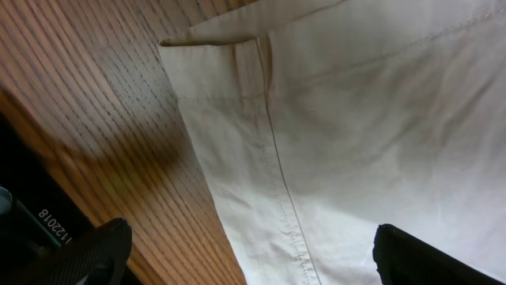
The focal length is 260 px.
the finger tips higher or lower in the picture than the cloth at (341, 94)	lower
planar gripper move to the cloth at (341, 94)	right: 47 millimeters, then up: 36 millimeters
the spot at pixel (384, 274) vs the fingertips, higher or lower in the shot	lower
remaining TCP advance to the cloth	62 millimeters
